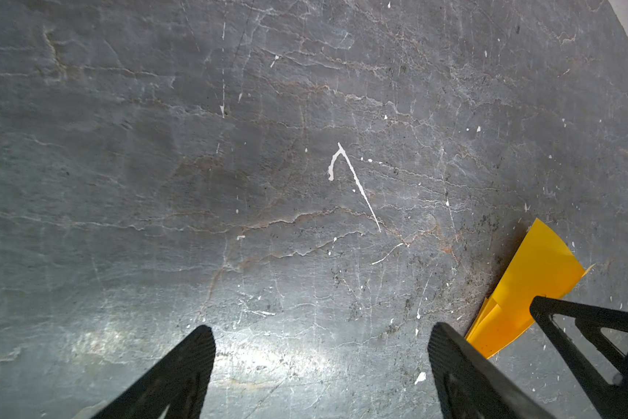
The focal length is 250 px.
1. Should the hand be moved left or right to match up with the thin white hooked scratch at pixel <341, 151>?
(A) left (B) right
(B) right
2. How far off is the yellow paper at pixel <546, 271> from the hand's fingertips?
(A) 0.17 m (B) 0.28 m (C) 0.70 m (D) 0.44 m
(B) 0.28 m
3. Distance the end effector must still advance to draw level with the thin white hooked scratch at pixel <341, 151>?
(A) 0.11 m (B) 0.23 m (C) 0.51 m (D) 1.12 m
(A) 0.11 m
